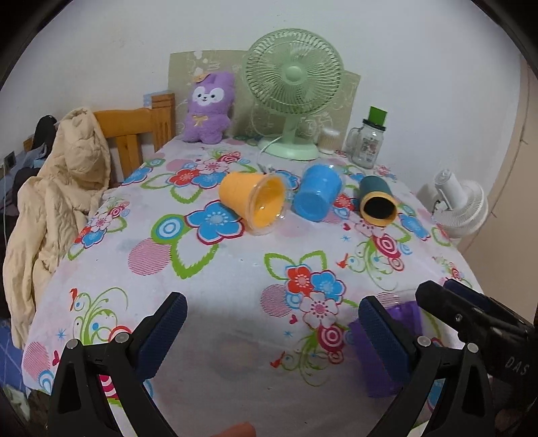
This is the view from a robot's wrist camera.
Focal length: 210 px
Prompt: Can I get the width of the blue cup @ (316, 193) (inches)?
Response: Somewhere near 2 inches.

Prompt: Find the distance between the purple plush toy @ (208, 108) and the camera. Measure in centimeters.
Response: Estimated at 46 centimeters.

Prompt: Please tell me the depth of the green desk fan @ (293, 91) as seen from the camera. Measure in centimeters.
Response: 35 centimeters or so.

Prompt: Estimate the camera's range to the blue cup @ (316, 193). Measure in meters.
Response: Estimated at 0.27 meters.

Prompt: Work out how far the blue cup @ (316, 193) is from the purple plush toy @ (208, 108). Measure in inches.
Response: Straight line: 16 inches.

